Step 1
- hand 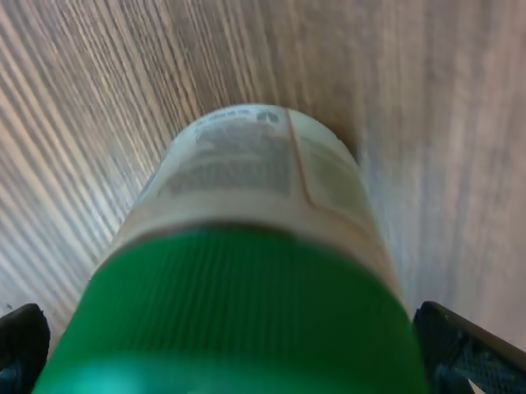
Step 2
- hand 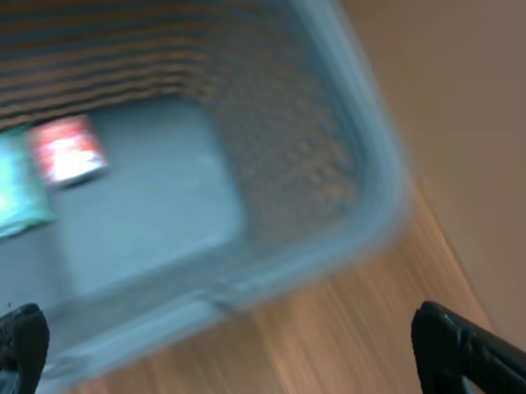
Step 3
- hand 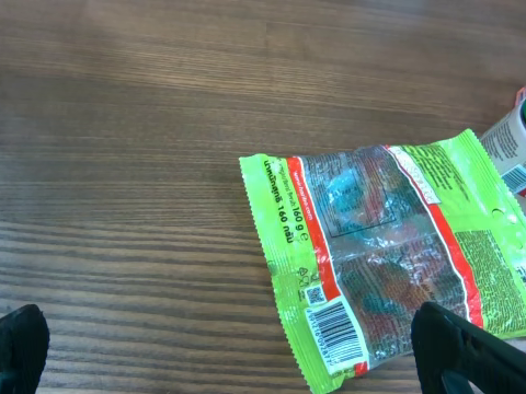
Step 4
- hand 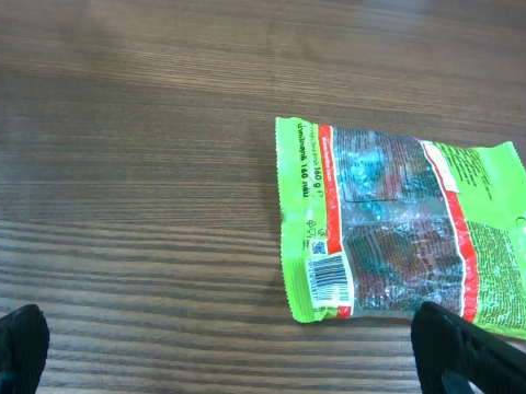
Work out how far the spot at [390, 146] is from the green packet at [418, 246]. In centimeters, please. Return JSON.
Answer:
{"estimate_cm": 7.4}
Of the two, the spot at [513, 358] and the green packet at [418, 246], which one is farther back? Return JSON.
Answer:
{"estimate": "green packet at [418, 246]"}
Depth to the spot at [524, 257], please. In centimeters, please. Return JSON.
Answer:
{"estimate_cm": 23.3}
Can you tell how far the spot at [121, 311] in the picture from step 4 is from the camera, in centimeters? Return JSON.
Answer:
{"estimate_cm": 18.2}
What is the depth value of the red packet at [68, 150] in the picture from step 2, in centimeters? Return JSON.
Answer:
{"estimate_cm": 39.7}
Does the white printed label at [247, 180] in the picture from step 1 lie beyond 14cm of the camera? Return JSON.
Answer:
{"estimate": false}
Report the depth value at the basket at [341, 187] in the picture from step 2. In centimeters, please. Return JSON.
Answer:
{"estimate_cm": 31.0}
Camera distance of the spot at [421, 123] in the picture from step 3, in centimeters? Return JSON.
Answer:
{"estimate_cm": 31.4}
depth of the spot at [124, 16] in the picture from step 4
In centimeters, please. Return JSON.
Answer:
{"estimate_cm": 29.9}
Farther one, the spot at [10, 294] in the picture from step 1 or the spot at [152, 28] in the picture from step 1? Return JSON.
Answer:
{"estimate": "spot at [10, 294] in the picture from step 1"}
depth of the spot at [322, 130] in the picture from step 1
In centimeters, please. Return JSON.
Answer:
{"estimate_cm": 10.7}
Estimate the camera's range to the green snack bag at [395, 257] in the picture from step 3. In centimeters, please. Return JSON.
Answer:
{"estimate_cm": 21.1}
